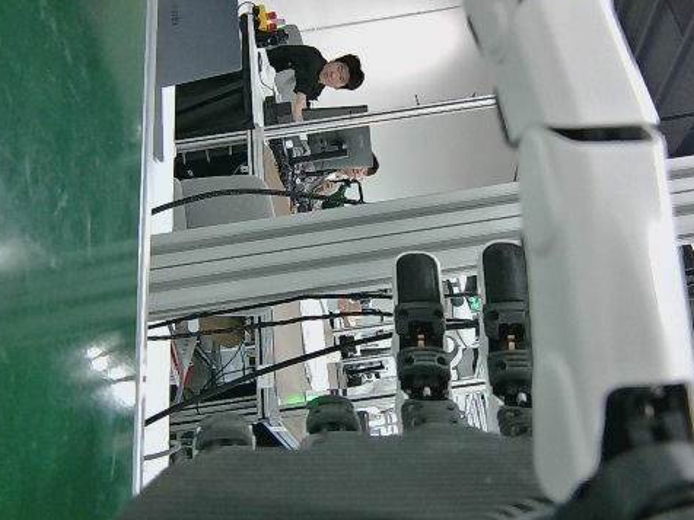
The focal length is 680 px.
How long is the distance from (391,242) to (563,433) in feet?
1.313

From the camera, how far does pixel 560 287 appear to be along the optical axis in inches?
3.23

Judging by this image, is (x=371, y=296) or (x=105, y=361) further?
(x=371, y=296)

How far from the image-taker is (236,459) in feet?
0.333

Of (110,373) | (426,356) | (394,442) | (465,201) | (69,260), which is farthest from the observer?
(465,201)

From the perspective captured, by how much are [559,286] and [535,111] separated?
0.078 ft

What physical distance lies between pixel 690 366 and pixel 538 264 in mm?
21

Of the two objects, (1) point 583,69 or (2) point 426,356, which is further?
(2) point 426,356

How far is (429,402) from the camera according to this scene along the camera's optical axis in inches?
8.24

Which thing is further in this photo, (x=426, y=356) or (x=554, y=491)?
(x=426, y=356)

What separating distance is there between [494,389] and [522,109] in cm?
13.2

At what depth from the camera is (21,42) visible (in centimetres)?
22.9

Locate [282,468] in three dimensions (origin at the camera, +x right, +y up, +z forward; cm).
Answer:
(-0.9, -3.0, 9.9)

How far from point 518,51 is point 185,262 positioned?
43.3 centimetres

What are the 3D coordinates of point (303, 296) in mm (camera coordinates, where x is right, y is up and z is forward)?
(-31, -26, 490)

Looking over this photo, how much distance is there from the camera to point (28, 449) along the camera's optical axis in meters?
0.207

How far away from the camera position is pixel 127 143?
349 mm

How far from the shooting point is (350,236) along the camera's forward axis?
48.6cm

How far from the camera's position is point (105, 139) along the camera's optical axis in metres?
0.309

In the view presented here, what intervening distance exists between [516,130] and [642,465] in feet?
0.150

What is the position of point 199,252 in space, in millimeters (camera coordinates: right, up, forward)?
(-109, 5, 502)

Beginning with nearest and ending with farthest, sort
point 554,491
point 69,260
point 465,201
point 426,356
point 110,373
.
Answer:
point 554,491, point 426,356, point 69,260, point 110,373, point 465,201

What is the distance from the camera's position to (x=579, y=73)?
0.285 feet
